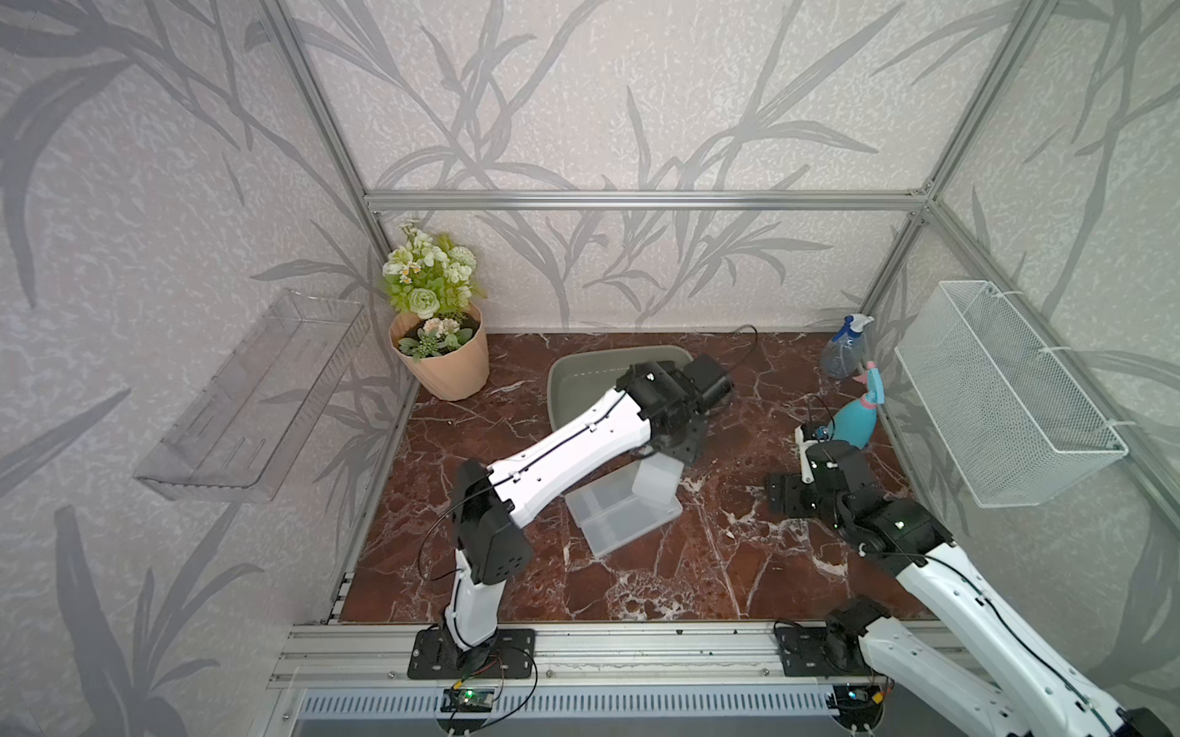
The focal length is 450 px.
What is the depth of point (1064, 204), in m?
0.696
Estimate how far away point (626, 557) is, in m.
0.854
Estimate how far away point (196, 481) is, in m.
0.611
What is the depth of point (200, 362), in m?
0.616
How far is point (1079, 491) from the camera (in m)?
0.672
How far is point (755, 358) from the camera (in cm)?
119.1
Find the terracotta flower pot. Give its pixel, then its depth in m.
(453, 375), 0.979 m
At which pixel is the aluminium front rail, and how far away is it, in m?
(570, 658), 0.757 m
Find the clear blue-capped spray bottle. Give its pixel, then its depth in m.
(840, 358), 1.164 m
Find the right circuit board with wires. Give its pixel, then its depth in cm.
(859, 705), 72.4 cm
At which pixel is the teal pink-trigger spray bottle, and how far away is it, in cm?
(860, 416), 93.3 cm
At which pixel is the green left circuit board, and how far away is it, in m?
(452, 699), 0.722 m
